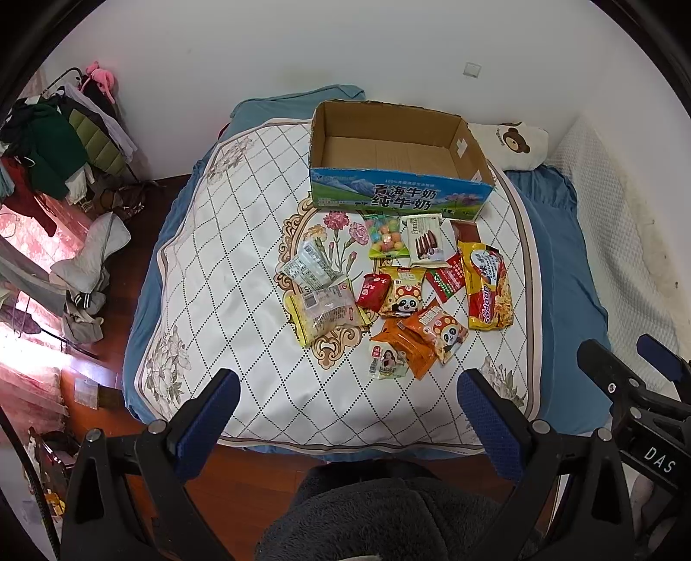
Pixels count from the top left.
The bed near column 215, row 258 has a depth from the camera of 44.1 centimetres.
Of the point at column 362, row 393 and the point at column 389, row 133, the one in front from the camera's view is the point at column 362, row 393.
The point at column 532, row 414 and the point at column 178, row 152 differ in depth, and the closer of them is the point at column 532, row 414.
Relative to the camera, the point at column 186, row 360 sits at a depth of 38.6 centimetres.
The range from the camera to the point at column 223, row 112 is 114.2 centimetres.
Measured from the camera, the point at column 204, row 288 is 42.7 centimetres away.
